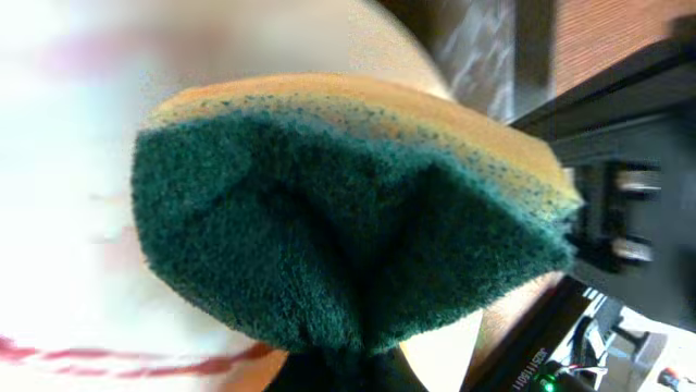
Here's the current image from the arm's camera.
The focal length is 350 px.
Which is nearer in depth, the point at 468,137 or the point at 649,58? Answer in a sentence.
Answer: Pretty sure it's the point at 468,137.
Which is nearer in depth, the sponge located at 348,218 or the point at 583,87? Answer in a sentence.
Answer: Pretty sure it's the sponge located at 348,218.
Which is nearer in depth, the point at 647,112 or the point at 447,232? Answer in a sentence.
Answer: Pretty sure it's the point at 447,232.
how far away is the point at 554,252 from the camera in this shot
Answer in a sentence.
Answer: The depth is 2.3 inches.
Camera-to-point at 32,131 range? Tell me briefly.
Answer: Approximately 2.9 inches.
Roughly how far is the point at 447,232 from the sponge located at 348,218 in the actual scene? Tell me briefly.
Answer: 0.7 inches
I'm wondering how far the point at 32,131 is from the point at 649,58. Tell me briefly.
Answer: Estimated: 6.0 inches.
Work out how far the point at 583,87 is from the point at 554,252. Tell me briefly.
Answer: Best guess: 3.0 inches.
